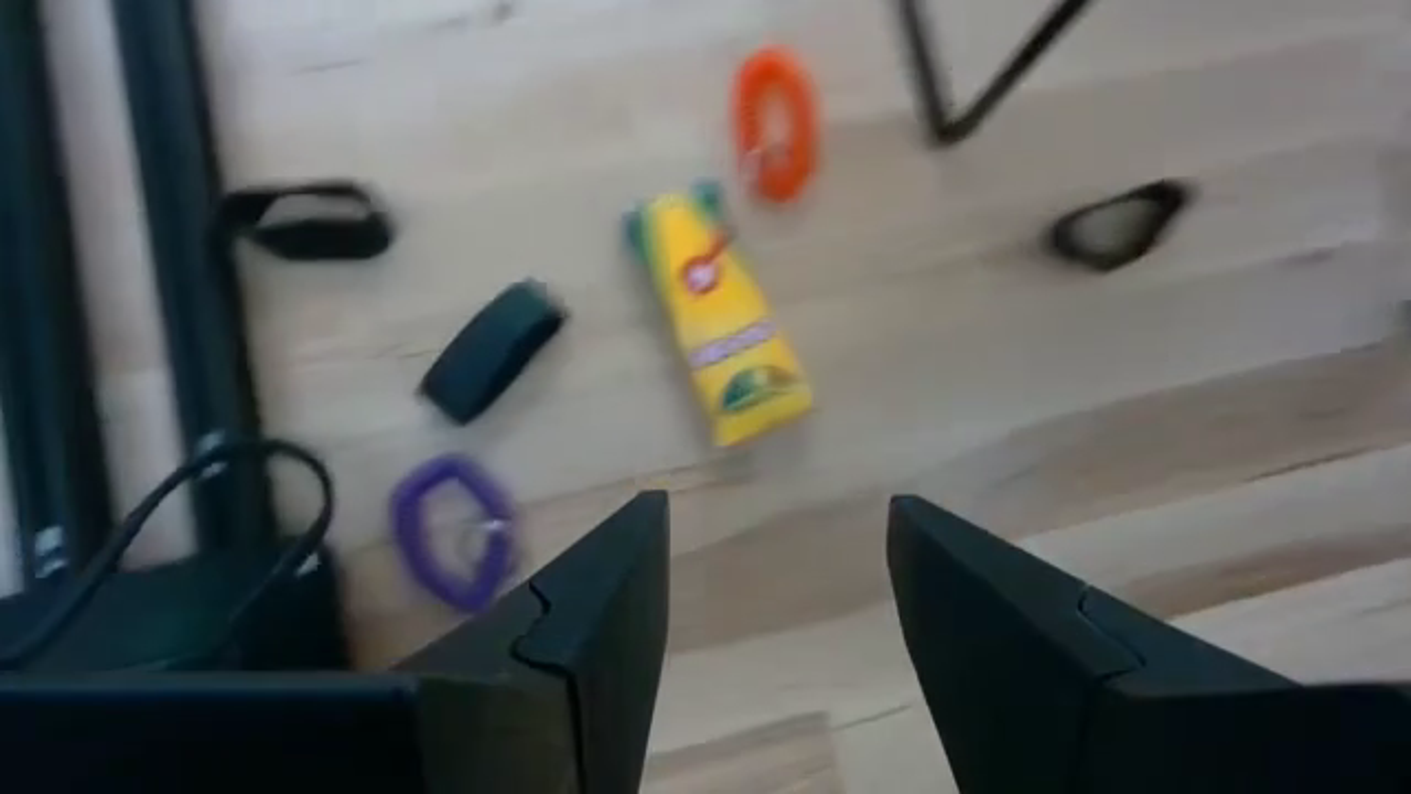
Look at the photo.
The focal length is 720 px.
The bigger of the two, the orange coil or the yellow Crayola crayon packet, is the yellow Crayola crayon packet.
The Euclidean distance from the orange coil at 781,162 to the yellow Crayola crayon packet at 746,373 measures 88 millimeters.
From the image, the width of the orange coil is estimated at 33 millimeters.
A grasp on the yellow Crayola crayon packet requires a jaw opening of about 35 millimeters.
